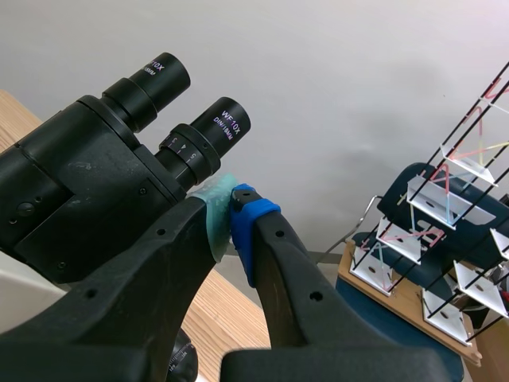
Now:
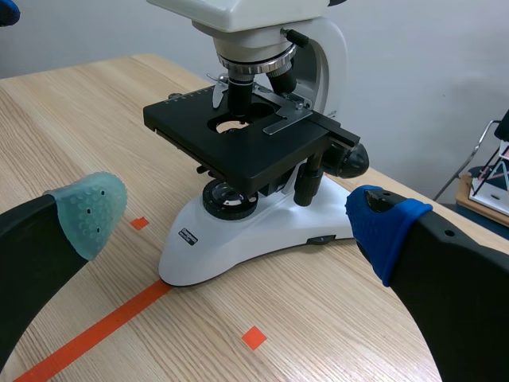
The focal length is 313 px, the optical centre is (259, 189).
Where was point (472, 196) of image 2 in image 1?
[353, 269]
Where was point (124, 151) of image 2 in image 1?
out of view
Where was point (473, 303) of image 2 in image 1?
on the gripper
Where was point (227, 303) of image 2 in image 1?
out of view
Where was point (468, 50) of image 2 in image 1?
[361, 125]
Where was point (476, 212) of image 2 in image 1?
[354, 287]
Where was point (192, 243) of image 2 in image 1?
out of view
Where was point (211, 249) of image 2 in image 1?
out of view
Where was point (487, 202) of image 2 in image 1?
[364, 276]
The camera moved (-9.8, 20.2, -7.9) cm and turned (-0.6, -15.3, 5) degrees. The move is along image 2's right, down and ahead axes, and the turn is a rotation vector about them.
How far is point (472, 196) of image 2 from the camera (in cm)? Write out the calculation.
Match in image 1: (353, 269)
Lens distortion: small
Corrected for the turn = (353, 269) rotated by (0.6, 15.3, -5) degrees = (462, 262)
Shift in y = 262 - 196 = 66 px
Pixels from centre = 262 - 189 = 73 px
Depth = (focal length · move down - pixels from centre · move ahead) / shift = (313 · 20.2 - 73 · (-7.9)) / 66 = (6322.6 - (-576.7)) / 66 = 6899.3 / 66 = 104.5 cm
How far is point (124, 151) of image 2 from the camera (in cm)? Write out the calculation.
Match in image 1: out of view, so can't triangulate
Estimated depth ≈ 53.7 cm
